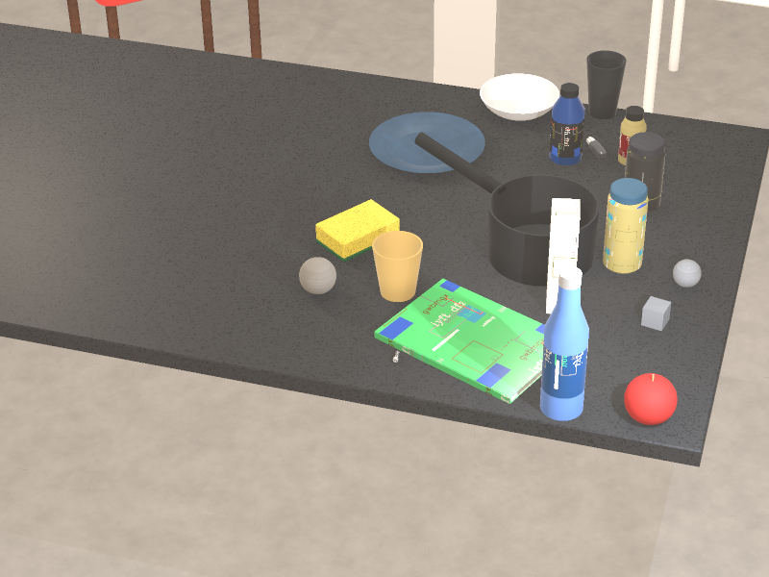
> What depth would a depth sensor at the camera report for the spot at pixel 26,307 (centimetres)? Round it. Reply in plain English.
The spot at pixel 26,307 lies at roughly 255 centimeters from the camera.
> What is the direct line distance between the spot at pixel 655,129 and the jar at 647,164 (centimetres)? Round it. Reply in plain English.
Straight-line distance, the spot at pixel 655,129 to the jar at 647,164: 29 centimeters.
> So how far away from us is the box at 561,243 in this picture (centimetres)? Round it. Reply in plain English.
In this image, the depth of the box at 561,243 is roughly 244 centimeters.
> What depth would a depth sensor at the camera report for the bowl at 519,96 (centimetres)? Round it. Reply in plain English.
The range from the camera to the bowl at 519,96 is 302 centimeters.
